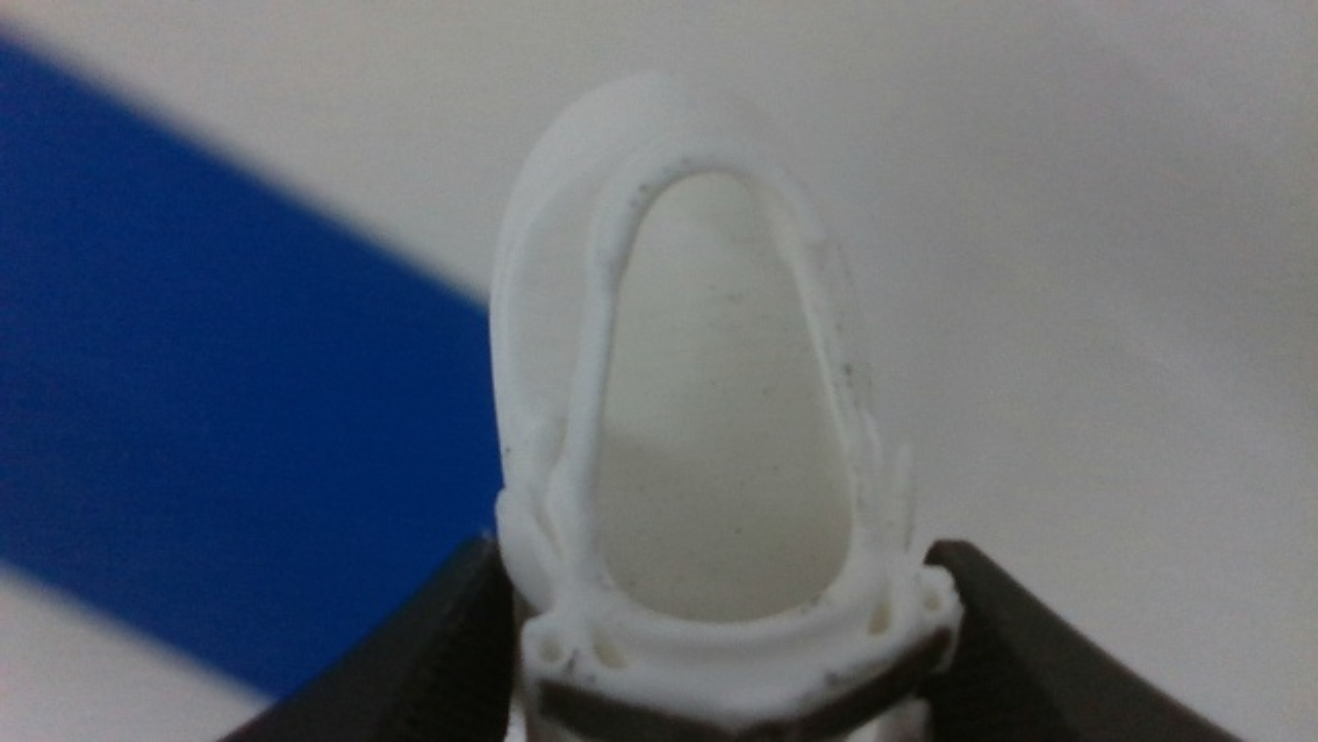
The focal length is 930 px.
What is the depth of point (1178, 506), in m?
0.236
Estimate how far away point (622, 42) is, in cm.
20.8
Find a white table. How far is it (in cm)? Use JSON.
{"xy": [1115, 246], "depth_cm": 23.0}
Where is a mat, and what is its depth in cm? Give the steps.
Pixel: (206, 413)
Endpoints: (71, 589), (288, 203)
Apparent size = √((288 - 71)² + (589 - 203)²) = 443 px
Real size ≈ 9.4 cm
Distance from the camera = focal length × real size / apparent size = 930 × 9.4 / 443 = 19.7 cm
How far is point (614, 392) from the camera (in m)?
0.126
